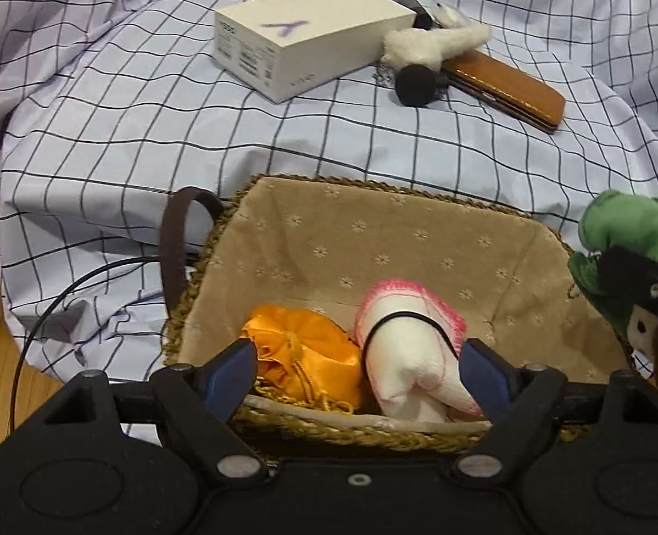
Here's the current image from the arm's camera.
What's the distance from my viewpoint to the brown leather case located at column 506, row 90? I need it in cm. 34.0 cm
Check: the checked cloth located at column 138, row 140 nearer than 11 cm to camera? Answer yes or no. No
how far is the spot at column 552, row 219 from the woven basket located at column 402, row 217 in real life
I need it in cm. 13.2 cm
Is the white phone box located at column 303, row 38 in front of the orange pouch located at column 303, row 360, as seen from the camera? Answer yes or no. No
Estimate depth: the woven basket located at column 402, row 217. I need it in cm. 28.4 cm
Report the depth value at the black pompom located at column 416, row 85. I need it in cm. 31.5 cm
